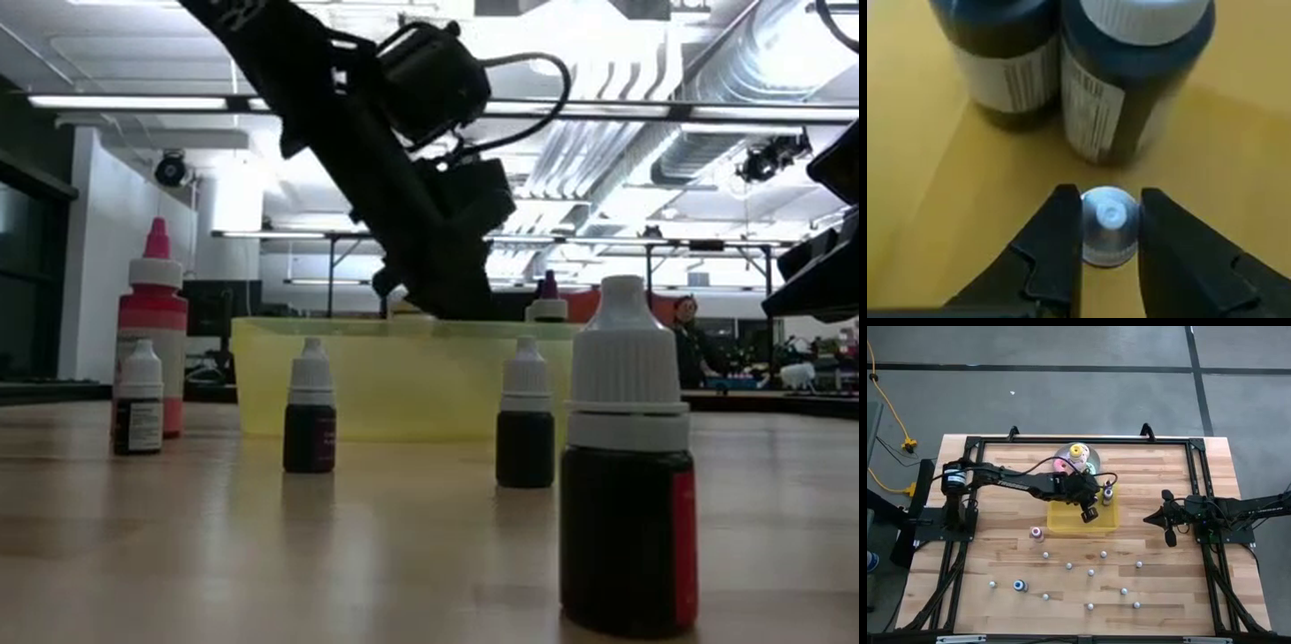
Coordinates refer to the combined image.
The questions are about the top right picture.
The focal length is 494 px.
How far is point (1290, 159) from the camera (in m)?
0.18
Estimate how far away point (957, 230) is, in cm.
16.7
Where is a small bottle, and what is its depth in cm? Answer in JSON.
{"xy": [1107, 226], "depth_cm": 9.9}
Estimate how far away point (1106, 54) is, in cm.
10.4
